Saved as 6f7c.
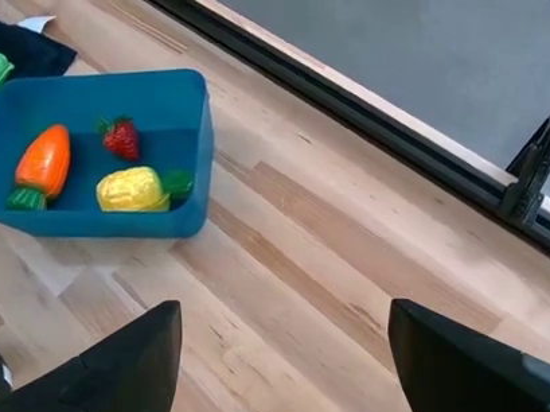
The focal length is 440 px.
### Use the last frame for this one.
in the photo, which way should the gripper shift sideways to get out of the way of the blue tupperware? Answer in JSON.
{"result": "right"}

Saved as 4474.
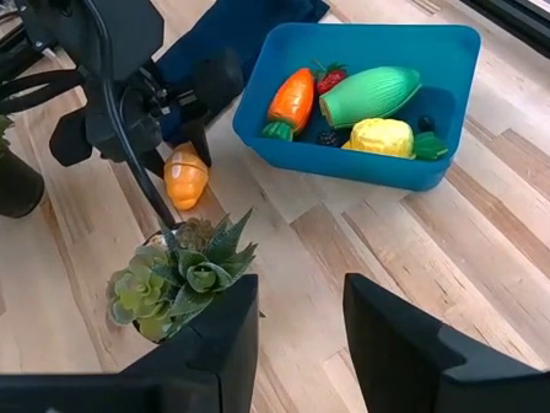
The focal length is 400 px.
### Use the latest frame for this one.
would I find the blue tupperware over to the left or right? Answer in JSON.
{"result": "right"}

